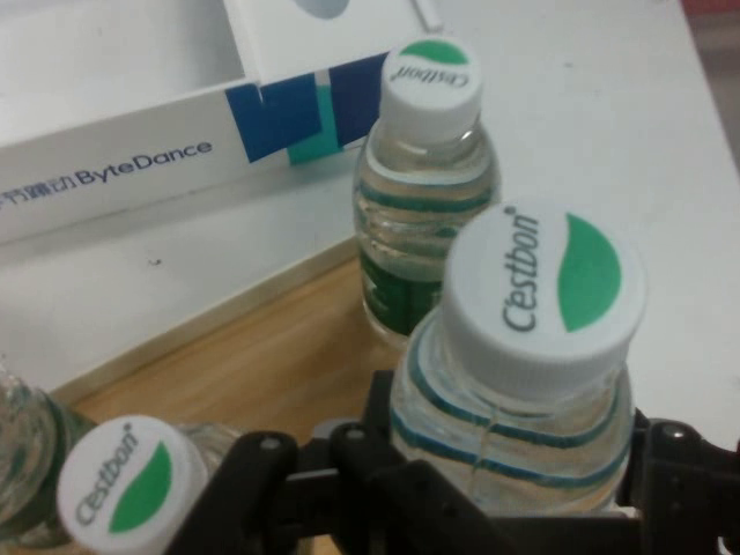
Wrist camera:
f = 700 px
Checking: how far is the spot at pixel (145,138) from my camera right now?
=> The depth is 37.6 cm.
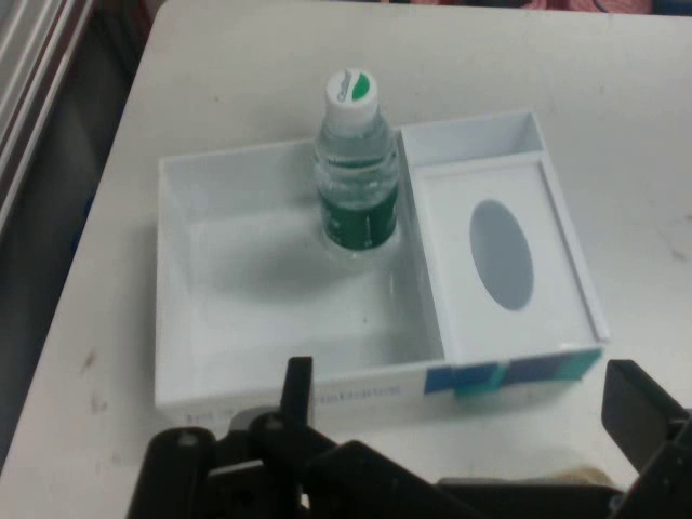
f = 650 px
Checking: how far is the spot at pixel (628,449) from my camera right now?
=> The depth is 15.9 cm.
